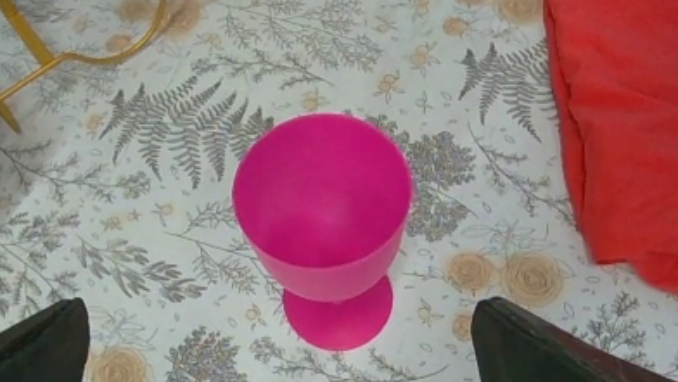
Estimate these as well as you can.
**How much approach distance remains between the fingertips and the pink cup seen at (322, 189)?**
Something like 18.5cm.

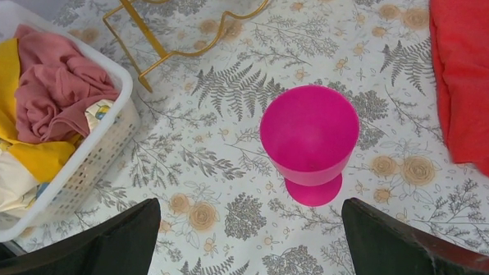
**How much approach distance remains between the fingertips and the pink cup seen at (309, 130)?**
Something like 17.3cm.

